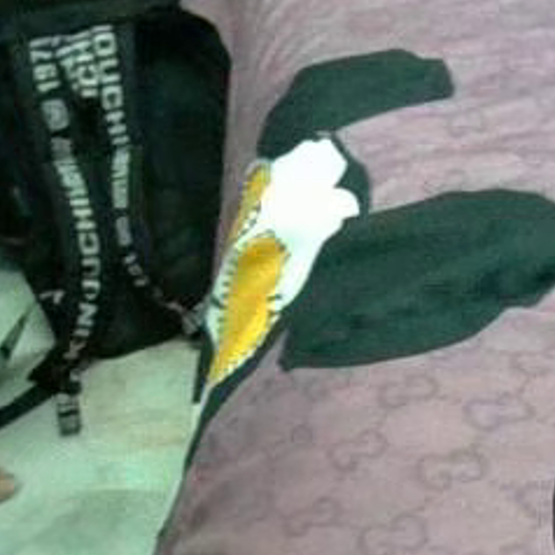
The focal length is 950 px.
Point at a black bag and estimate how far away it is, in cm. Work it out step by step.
Position in the image: (103, 96)
Opposite edges: (76, 430), (114, 0)
Apparent size = √((114 - 76)² + (430 - 0)²) = 432 px
Physical size ≈ 44.0 cm
Distance = focal length · physical size / apparent size = 950 · 44.0 / 432 = 96.8 cm
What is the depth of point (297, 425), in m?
0.257
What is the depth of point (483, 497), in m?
0.201
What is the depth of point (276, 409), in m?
0.271
